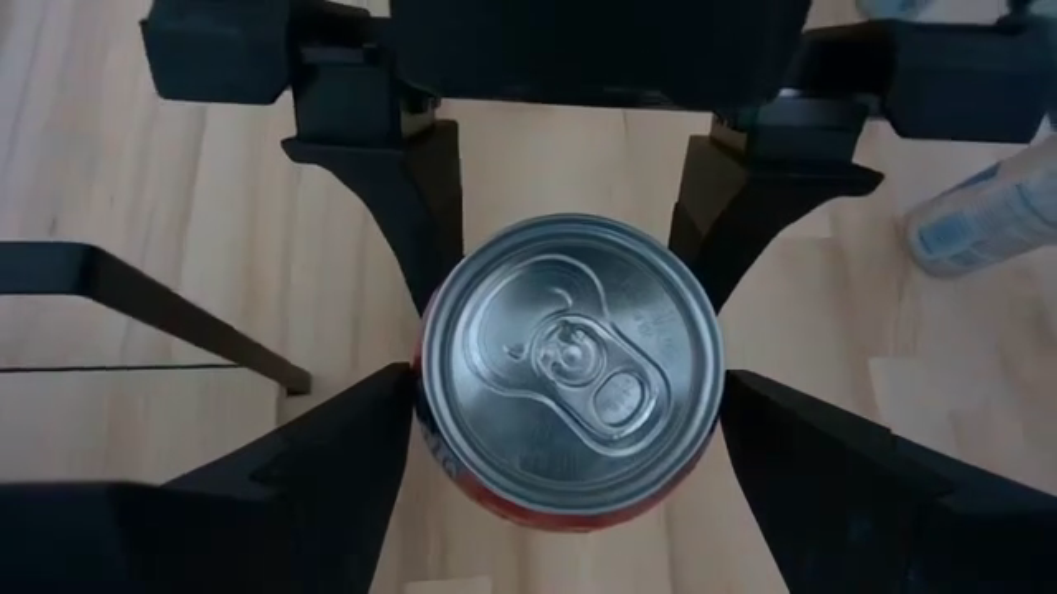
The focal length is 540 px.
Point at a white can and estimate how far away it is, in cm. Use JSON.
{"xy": [988, 220], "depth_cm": 29.9}
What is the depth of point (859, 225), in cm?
35.1
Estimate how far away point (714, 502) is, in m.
0.288
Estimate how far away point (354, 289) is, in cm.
29.6
